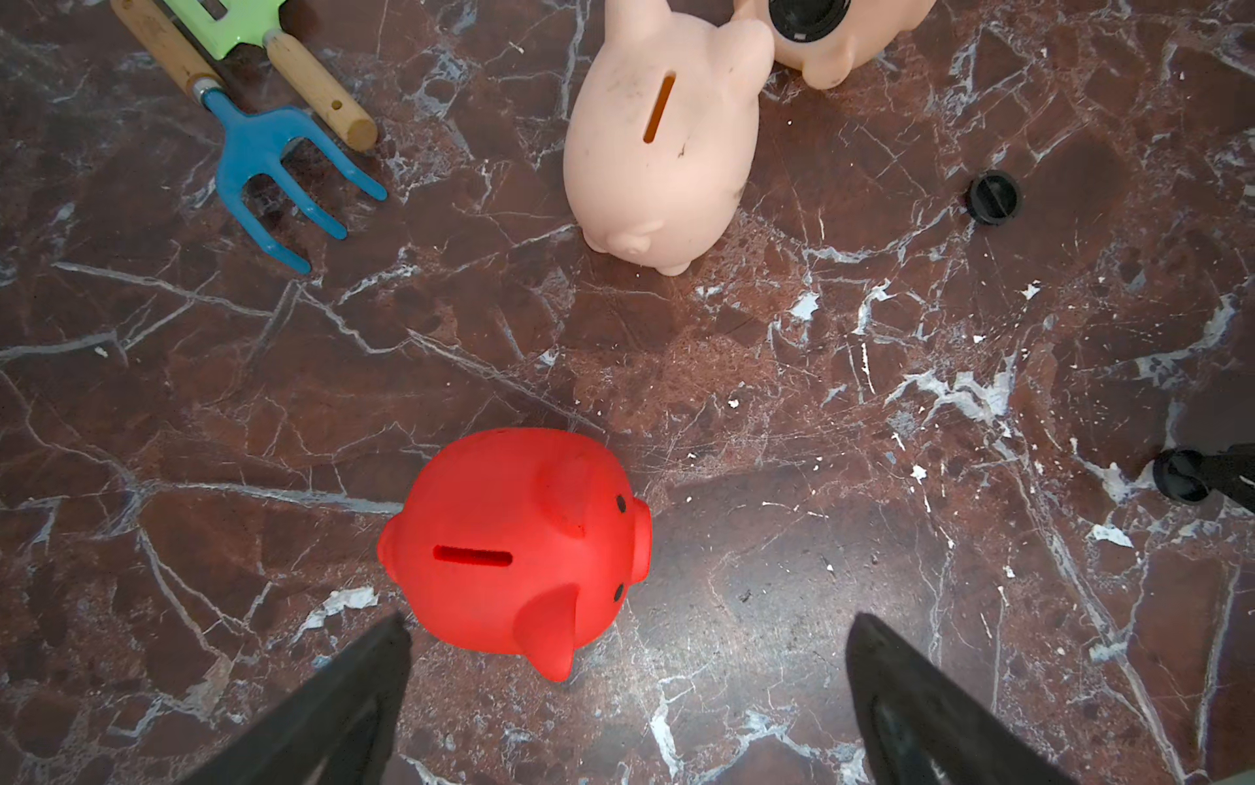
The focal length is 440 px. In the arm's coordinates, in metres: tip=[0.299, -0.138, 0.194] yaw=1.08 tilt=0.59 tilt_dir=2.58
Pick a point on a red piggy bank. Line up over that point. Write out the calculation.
Red piggy bank: at (516, 543)
Spot straight below the gripper: (614, 545)
Gap right in the picture ~ -0.039 m
Gap up in the picture ~ 0.003 m
Picture right, in the arm's axes = (cos(yaw), sin(yaw)) = (cos(1.08), sin(1.08)) = (0.471, 0.882)
Picture up, in the arm's axes = (-sin(yaw), cos(yaw)) = (-0.882, 0.471)
Move = gap right * picture right + gap up * picture up = -0.039 * (0.471, 0.882) + 0.003 * (-0.882, 0.471) = (-0.021, -0.033) m
New position = tip + move = (0.299, -0.138) + (-0.021, -0.033) = (0.278, -0.171) m
Length of the move = sqrt((-0.021)**2 + (-0.033)**2) = 0.039 m
Lined up before moving (within 0.02 m)? 0.039 >= 0.02, so no
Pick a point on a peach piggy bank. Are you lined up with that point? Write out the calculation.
Peach piggy bank: at (664, 116)
Spot straight below the gripper: (614, 545)
Gap right in the picture ~ 0.021 m
Gap up in the picture ~ 0.175 m
Picture right, in the arm's axes = (cos(yaw), sin(yaw)) = (cos(1.08), sin(1.08)) = (0.471, 0.882)
Picture up, in the arm's axes = (-sin(yaw), cos(yaw)) = (-0.882, 0.471)
Move = gap right * picture right + gap up * picture up = 0.021 * (0.471, 0.882) + 0.175 * (-0.882, 0.471) = (-0.144, 0.101) m
New position = tip + move = (0.299, -0.138) + (-0.144, 0.101) = (0.155, -0.037) m
Length of the move = sqrt((-0.144)**2 + 0.101**2) = 0.176 m
Lined up (within 0.02 m)? 0.176 >= 0.02, so no
